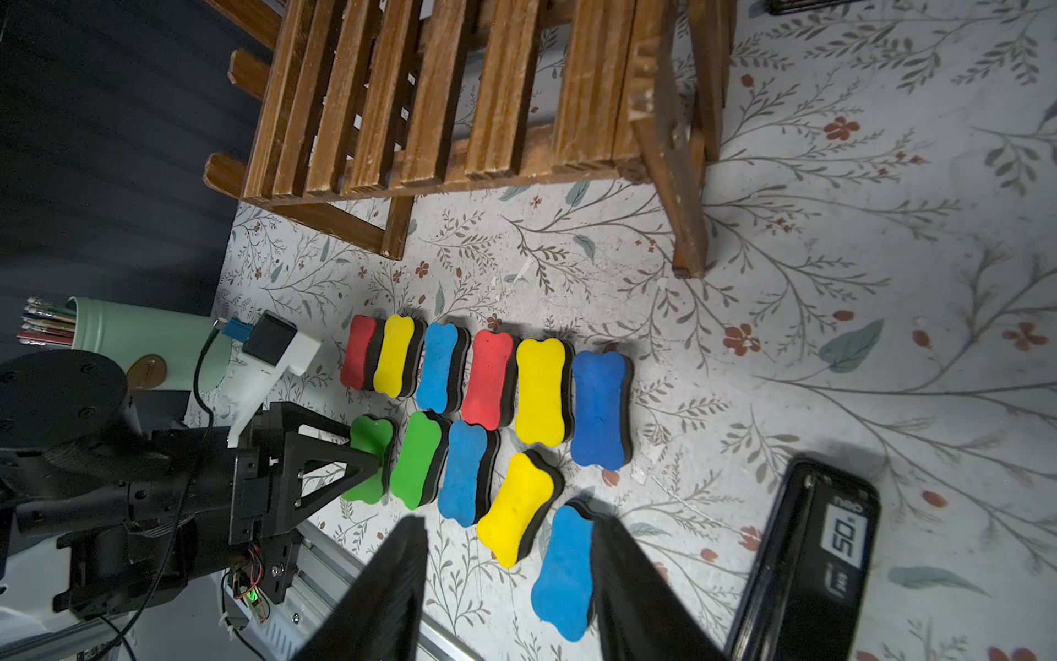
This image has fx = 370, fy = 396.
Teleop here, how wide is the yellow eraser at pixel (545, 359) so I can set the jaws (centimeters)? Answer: approximately 3.7 centimeters
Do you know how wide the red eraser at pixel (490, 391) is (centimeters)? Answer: approximately 3.7 centimeters
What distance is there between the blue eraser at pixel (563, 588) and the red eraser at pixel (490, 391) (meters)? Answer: approximately 0.132 meters
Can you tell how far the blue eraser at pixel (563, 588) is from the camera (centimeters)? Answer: approximately 24.0 centimeters
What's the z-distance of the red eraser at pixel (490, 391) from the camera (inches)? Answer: approximately 11.4 inches
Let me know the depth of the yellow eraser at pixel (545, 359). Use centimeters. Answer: approximately 27.2 centimeters
